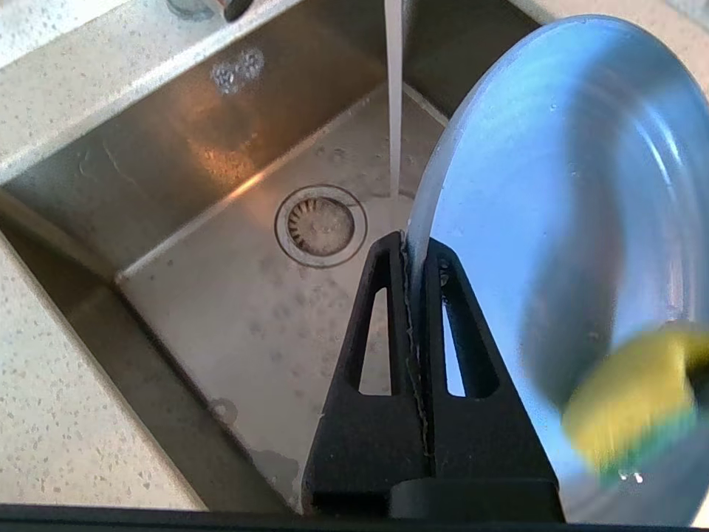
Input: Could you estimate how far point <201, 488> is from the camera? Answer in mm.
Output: Roughly 327 mm
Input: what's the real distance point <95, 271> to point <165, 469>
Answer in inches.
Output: Roughly 12.1 in
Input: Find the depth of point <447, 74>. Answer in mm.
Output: Roughly 621 mm
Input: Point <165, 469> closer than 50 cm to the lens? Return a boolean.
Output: True
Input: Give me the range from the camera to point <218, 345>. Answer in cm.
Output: Roughly 55.6 cm
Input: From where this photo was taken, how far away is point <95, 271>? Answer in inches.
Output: Roughly 21.0 in
